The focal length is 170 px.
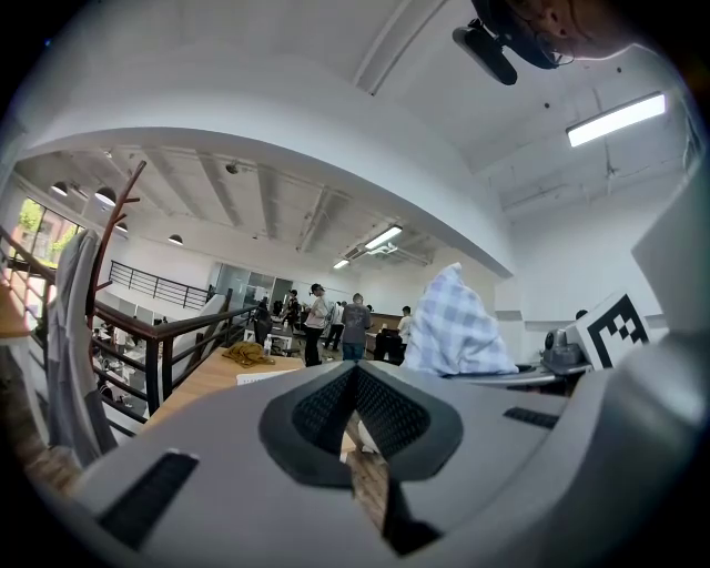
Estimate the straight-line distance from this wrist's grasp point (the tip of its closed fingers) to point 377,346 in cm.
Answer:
383.0

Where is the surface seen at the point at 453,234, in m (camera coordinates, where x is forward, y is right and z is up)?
(1.531, 0.986, 0.458)

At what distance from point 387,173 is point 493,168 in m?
2.014

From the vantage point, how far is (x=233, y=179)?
310.6 centimetres

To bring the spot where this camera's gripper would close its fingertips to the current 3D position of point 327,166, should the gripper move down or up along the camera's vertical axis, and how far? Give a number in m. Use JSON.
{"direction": "up", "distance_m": 0.817}

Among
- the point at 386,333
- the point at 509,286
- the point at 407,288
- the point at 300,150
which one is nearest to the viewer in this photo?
the point at 300,150

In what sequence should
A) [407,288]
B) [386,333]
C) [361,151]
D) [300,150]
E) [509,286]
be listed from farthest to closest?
[407,288] → [386,333] → [509,286] → [361,151] → [300,150]

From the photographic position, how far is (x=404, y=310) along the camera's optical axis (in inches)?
166.47

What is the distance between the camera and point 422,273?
4.575m

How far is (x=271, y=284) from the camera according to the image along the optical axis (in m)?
6.198

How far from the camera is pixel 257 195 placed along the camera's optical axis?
375.0cm

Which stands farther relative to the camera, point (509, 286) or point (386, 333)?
point (386, 333)

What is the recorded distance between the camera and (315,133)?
0.950 m

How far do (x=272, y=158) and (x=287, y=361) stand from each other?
1712 millimetres

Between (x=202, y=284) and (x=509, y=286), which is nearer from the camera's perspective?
(x=509, y=286)

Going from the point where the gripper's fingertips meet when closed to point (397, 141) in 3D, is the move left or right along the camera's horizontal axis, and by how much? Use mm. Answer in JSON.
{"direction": "right", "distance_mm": 384}

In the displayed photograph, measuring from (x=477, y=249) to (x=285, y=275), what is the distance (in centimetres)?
616.0

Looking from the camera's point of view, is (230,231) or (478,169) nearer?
(478,169)

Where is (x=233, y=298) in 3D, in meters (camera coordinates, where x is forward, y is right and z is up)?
(5.572, -4.759, -0.759)

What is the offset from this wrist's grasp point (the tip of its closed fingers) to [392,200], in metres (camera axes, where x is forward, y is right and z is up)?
(1.127, 0.276, 0.685)

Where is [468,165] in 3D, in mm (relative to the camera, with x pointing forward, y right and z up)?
(1873, 1634, 1659)

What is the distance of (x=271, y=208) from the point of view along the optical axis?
4299 mm

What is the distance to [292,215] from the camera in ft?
15.129

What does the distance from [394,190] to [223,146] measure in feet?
4.250

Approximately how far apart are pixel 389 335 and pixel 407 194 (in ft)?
9.640

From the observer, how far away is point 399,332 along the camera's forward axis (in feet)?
12.600

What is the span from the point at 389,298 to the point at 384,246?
2.275 metres
